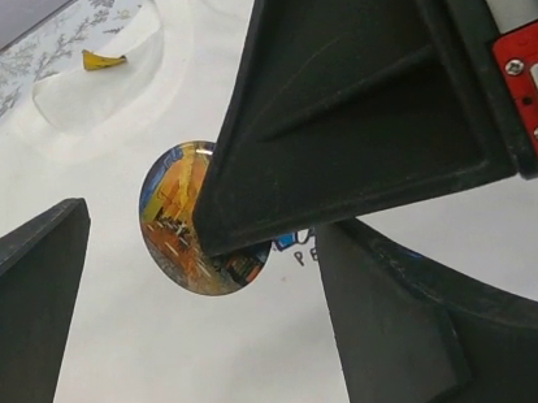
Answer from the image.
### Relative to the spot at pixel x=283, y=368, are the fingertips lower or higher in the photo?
higher

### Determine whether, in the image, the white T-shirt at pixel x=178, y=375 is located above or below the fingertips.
below

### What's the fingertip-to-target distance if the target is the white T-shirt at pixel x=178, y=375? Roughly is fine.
24 cm

